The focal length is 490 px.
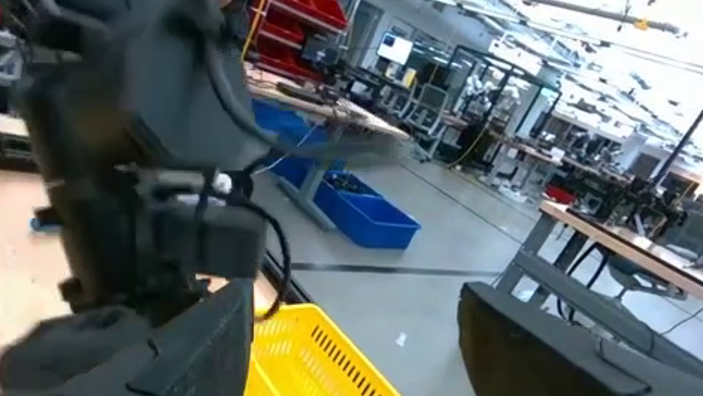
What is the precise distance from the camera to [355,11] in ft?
17.978

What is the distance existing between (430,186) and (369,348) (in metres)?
3.533

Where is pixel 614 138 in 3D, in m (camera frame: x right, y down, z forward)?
(2.484, -0.562, 4.879)

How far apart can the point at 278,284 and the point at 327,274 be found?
2.107 m

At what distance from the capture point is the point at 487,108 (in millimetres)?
5491

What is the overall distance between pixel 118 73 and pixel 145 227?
0.081m

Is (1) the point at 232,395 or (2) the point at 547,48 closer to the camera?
(1) the point at 232,395

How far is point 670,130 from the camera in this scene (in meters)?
4.624

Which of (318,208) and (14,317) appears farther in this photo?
(318,208)

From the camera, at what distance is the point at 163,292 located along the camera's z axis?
0.755ft

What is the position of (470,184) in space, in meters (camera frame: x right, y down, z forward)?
(1.310, -0.143, 5.553)

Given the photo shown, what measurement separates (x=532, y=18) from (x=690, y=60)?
1419 millimetres

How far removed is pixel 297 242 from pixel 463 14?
11.940 feet

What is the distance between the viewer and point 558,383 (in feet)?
0.235

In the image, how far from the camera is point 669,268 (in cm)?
216.7

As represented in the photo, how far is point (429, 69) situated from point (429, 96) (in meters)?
0.290

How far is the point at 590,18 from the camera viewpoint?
4886 mm

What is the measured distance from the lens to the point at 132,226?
0.221 metres

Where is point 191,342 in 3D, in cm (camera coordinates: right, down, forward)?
(-2.4, 2.2, 7.0)

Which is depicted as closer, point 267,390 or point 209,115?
point 209,115

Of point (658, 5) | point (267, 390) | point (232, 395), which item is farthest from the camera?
point (658, 5)

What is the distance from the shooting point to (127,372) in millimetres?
61

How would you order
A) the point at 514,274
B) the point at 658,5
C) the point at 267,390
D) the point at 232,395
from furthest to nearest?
the point at 658,5
the point at 514,274
the point at 267,390
the point at 232,395
